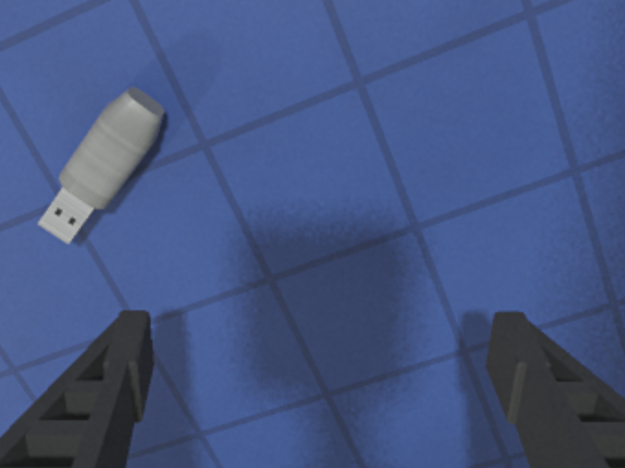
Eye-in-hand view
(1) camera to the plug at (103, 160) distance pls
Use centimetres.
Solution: 16.7 cm
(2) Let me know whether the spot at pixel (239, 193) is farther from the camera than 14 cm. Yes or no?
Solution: yes
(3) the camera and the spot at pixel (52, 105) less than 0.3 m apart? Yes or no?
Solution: yes
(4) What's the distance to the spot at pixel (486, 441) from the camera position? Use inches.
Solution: 8.3 in
